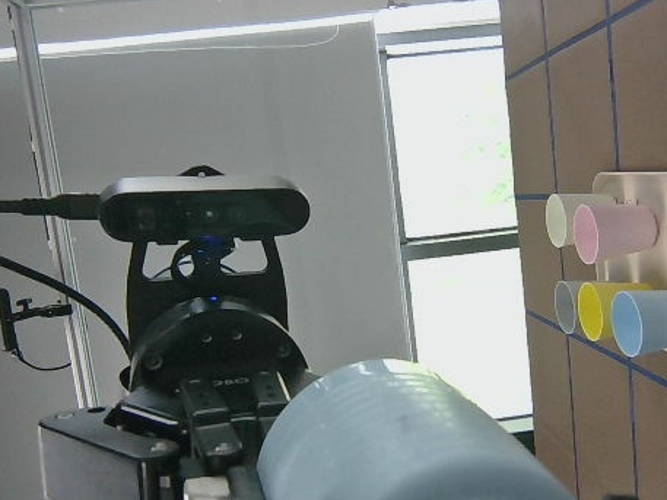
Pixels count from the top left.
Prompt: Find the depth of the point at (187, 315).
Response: 0.270 m.

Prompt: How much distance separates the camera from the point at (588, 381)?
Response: 1.104 m.

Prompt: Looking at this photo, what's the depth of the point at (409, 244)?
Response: 2.678 m.

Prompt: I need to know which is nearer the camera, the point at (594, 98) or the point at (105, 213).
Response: The point at (105, 213).

